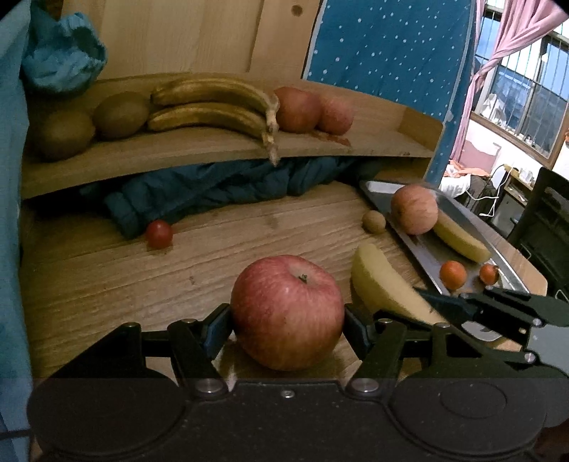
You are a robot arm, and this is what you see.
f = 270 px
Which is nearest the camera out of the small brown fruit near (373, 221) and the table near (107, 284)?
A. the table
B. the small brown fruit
A

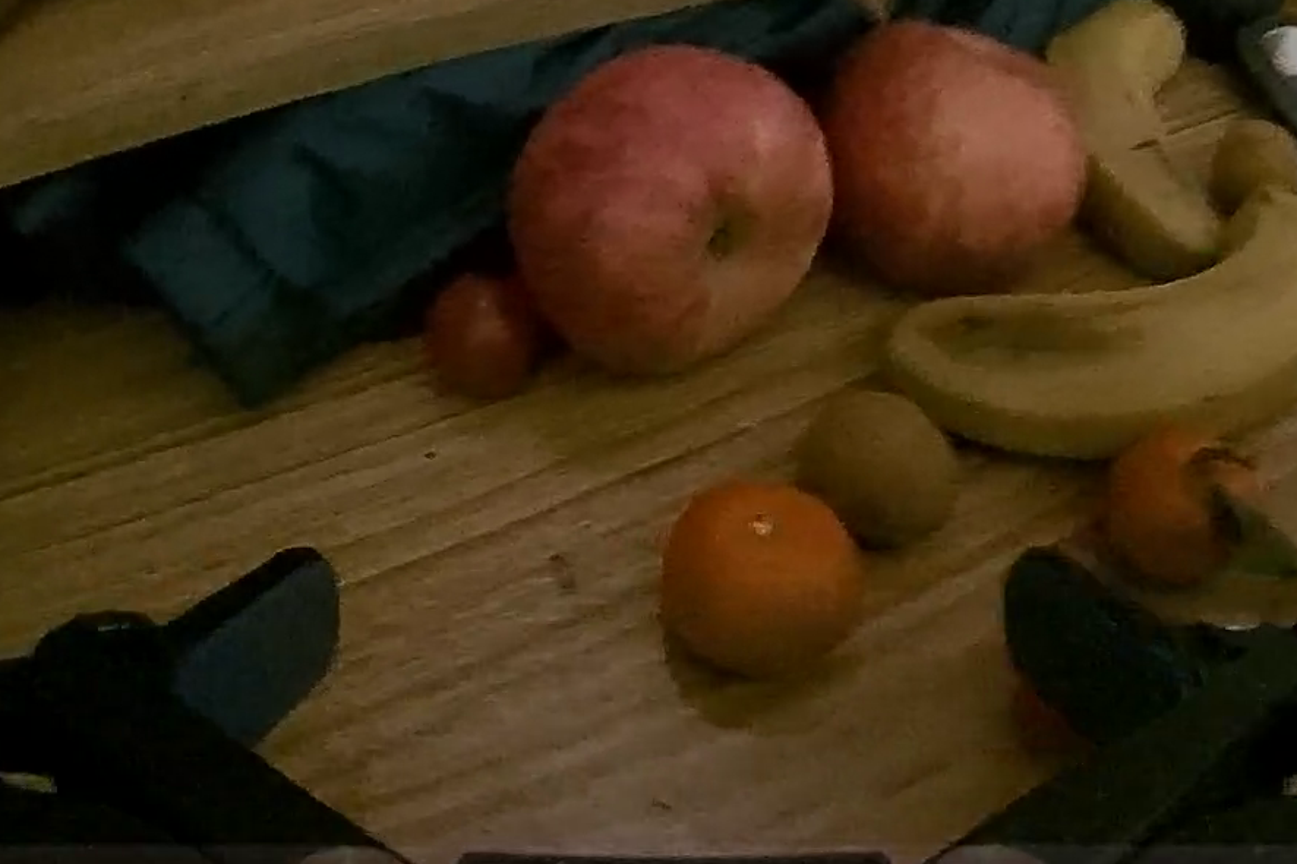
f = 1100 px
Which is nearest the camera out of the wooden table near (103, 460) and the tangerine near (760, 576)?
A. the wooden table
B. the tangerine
B

